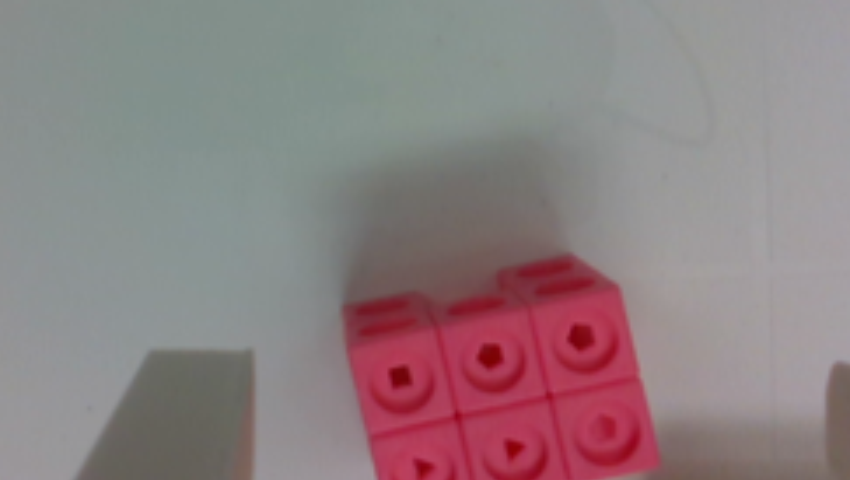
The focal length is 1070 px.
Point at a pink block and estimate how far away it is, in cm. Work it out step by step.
Position in the image: (606, 422)
Opposite edges: (598, 390), (616, 476)
Apparent size = sqrt((616 - 598)**2 + (476 - 390)**2) = 88 px
Physical size ~ 1.8 cm
Depth = focal length * physical size / apparent size = 1070 * 1.8 / 88 = 21.9 cm
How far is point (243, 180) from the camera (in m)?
0.260
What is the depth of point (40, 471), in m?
0.261
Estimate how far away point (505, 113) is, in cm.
26.0
